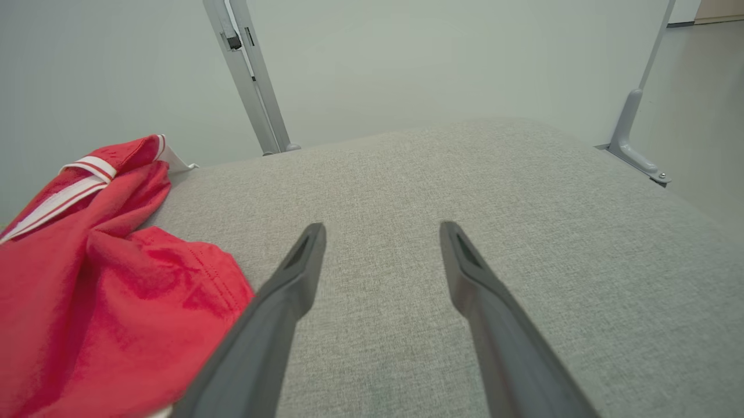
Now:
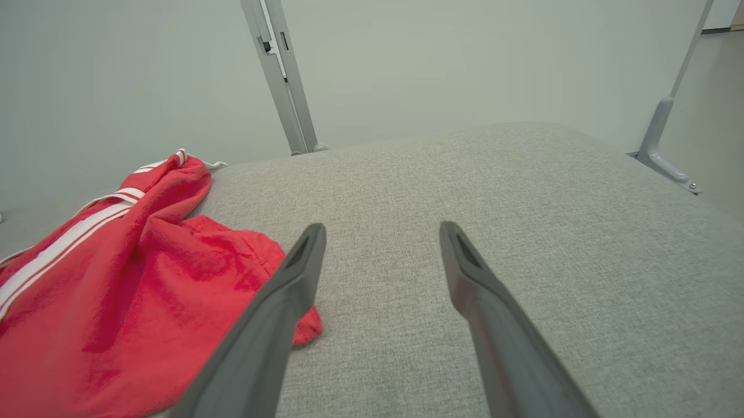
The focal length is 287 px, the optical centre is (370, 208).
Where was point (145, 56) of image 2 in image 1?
[100, 54]
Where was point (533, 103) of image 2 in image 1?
[507, 98]
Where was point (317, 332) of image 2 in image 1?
hidden
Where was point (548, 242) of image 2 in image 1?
[516, 242]
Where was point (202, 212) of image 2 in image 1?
[155, 223]
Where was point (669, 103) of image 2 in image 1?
[638, 95]
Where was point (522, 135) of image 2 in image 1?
[492, 131]
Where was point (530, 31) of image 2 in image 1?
[501, 25]
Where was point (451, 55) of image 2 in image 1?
[423, 50]
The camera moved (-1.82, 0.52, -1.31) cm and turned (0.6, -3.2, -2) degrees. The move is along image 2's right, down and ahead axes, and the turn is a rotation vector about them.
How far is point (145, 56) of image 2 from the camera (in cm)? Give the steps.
Same point in image 1: (100, 54)
Lens distortion: too large to triangulate
Estimated depth ≈ 58.6 cm
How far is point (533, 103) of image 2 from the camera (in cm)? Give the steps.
Same point in image 1: (507, 98)
Lens distortion: small
With the camera's turn undone = (507, 98) rotated by (-0.6, 3.2, 2) degrees = (531, 104)
Shift in x = 531 - 533 = -2 px, too small to triangulate
Estimated depth ≈ 72.3 cm
